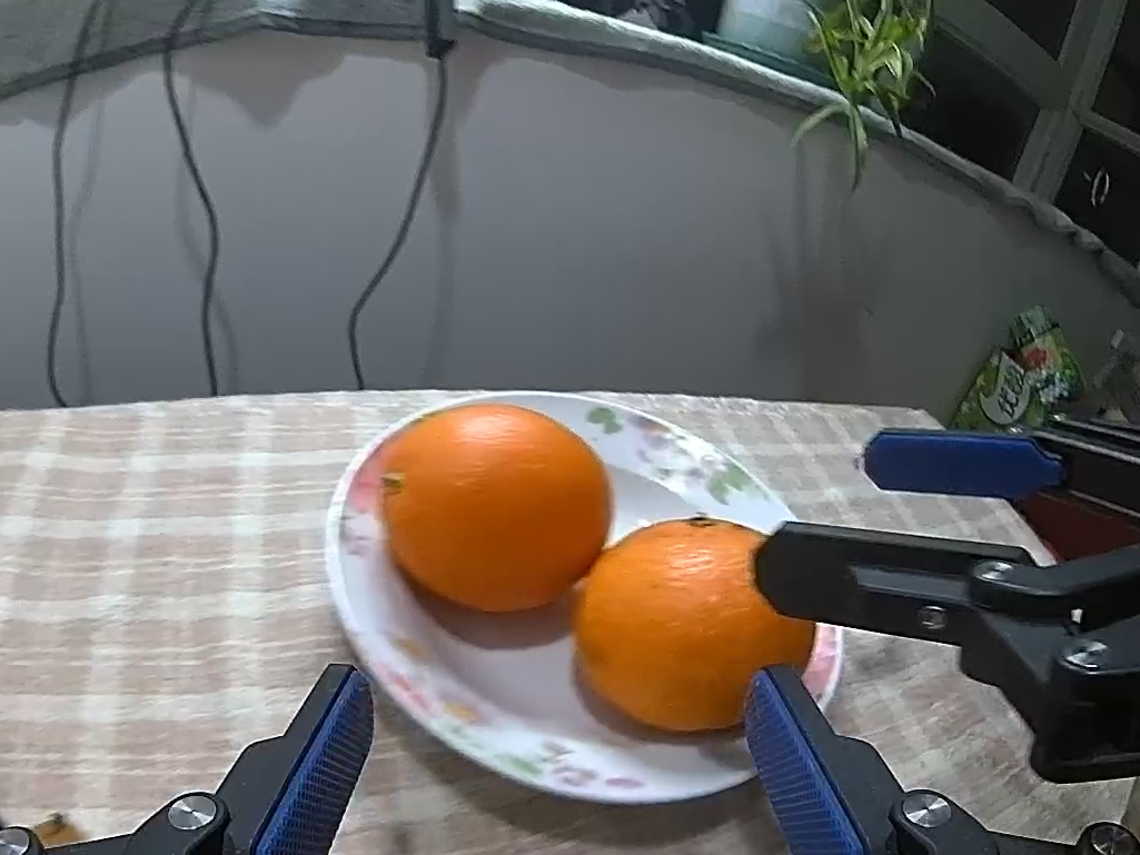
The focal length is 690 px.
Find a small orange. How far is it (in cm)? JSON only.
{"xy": [495, 503], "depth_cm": 19.1}
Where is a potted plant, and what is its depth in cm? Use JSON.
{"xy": [853, 31], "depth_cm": 34.9}
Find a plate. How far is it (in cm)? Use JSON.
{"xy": [495, 688], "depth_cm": 20.7}
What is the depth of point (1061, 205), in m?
1.53
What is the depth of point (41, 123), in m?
0.29
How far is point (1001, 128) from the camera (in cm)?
140.1
